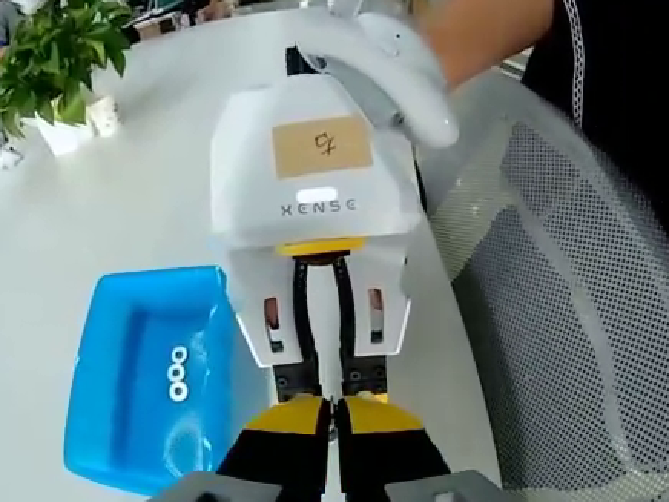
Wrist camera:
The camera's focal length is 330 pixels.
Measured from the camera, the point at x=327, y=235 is 8.8cm away.
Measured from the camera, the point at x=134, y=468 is 16.8cm away.
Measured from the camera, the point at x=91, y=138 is 50.0cm away.
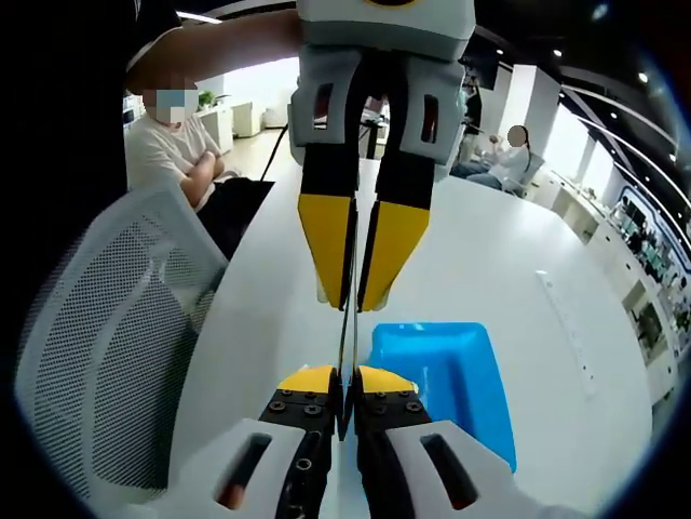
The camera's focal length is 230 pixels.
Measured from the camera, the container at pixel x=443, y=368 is 21.5cm away.
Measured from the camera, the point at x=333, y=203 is 8.4cm away.
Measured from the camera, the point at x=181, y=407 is 14.5cm away.
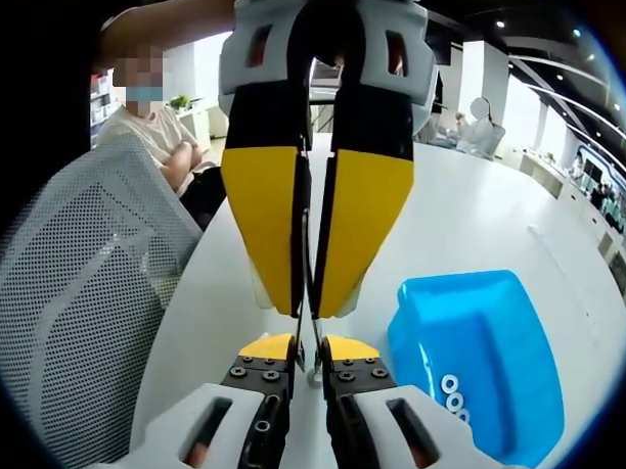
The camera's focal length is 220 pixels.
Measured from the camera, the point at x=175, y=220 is 21.3cm away.
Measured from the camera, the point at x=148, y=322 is 15.2cm away.
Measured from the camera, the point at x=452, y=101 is 279.3cm away.
